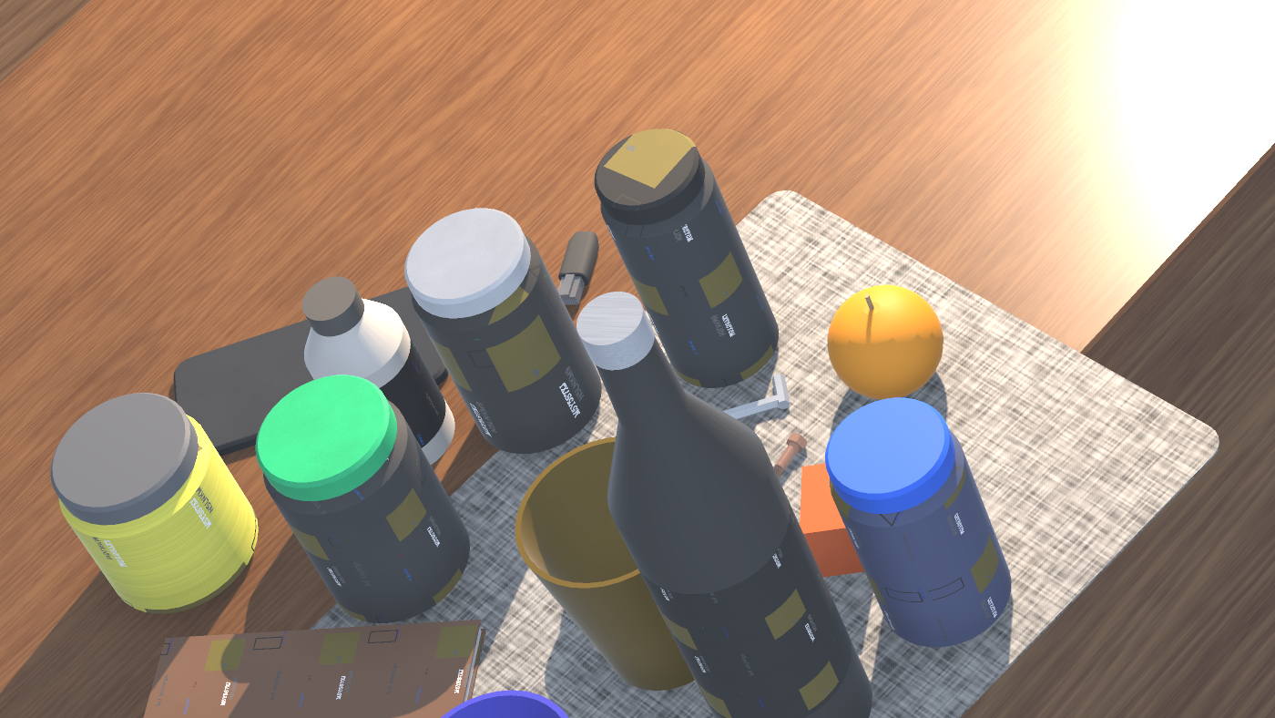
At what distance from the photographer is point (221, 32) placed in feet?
7.366

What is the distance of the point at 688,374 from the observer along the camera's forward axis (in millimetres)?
1922

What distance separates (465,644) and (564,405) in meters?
0.143

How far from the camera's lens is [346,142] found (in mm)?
2145

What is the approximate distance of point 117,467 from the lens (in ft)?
6.218

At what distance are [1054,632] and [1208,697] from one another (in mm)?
134

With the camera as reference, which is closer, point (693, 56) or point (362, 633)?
point (362, 633)

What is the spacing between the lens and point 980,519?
173.1cm

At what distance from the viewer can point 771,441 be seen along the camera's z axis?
1.894m

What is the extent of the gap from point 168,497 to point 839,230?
391 mm

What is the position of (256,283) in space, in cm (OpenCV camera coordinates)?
(-21.9, -4.3, 209.2)

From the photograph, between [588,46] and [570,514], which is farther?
[588,46]

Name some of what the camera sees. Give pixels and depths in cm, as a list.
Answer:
- jar (153, 503): 188.3 cm

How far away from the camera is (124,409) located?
1.921 metres

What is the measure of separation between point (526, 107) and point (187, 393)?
26.2 centimetres

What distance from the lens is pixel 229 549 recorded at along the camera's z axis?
193.0 cm

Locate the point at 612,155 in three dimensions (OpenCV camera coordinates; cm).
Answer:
(-1.3, -10.4, 185.0)

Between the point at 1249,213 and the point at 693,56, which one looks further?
the point at 693,56
